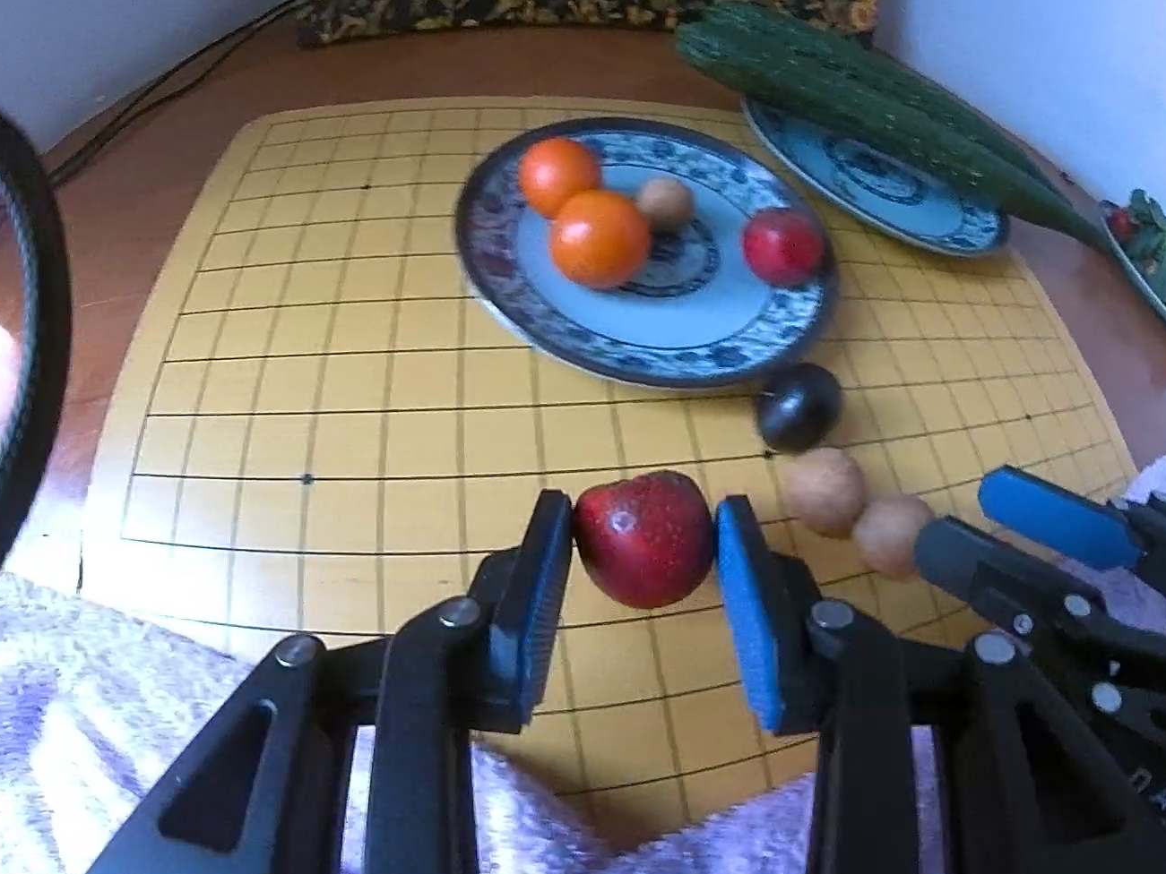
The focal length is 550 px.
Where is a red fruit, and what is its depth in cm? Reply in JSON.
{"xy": [784, 246], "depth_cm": 18.7}
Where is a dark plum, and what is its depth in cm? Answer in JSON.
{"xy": [797, 407], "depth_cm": 15.6}
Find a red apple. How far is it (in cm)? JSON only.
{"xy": [645, 536], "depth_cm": 10.7}
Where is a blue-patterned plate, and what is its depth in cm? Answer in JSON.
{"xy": [714, 338], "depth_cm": 18.7}
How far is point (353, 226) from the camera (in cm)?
19.4
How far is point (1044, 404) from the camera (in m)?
0.212
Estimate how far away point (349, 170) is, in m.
0.213
